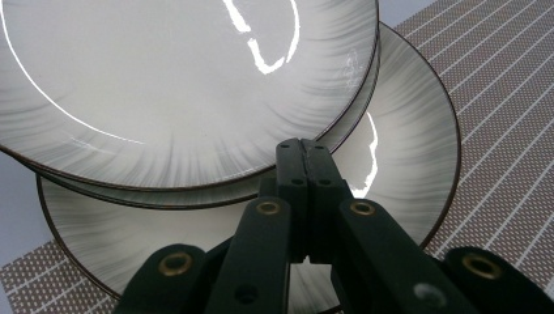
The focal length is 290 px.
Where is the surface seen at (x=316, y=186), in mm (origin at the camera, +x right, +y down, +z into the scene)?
(11, 8, 76)

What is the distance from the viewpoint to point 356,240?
0.199ft

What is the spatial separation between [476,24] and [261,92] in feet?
0.579

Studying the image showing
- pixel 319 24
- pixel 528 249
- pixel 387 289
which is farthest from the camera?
pixel 319 24

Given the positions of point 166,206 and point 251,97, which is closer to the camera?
point 166,206

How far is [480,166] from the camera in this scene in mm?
149

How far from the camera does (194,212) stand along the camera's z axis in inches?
4.81

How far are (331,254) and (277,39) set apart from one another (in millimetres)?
136

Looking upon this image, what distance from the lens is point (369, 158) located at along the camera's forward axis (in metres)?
0.133

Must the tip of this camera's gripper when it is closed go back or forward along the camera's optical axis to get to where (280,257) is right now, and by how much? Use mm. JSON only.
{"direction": "back", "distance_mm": 56}

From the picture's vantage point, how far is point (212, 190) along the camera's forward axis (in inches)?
4.37

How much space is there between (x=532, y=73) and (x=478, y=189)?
0.346 ft

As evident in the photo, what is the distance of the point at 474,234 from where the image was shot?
0.428 feet

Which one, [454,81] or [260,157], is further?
[454,81]

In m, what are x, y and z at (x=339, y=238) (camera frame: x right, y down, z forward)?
(0.016, 0.021, 0.073)

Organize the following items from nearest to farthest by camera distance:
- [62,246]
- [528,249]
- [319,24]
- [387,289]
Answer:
[387,289] < [62,246] < [528,249] < [319,24]

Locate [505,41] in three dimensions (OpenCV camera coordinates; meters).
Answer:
(0.164, -0.083, 0.202)

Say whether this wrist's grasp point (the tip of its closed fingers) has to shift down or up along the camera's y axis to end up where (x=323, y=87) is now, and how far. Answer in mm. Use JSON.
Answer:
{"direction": "up", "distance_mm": 45}

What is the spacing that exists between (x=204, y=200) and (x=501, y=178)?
0.487ft

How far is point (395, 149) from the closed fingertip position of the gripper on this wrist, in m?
0.050

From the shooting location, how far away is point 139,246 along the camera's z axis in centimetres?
10.9

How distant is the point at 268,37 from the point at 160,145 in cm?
9.2

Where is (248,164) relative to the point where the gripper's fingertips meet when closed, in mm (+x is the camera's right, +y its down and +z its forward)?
(-22, -3, 23)

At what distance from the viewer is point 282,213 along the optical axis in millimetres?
69

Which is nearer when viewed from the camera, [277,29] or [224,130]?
[224,130]

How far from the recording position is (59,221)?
104 millimetres
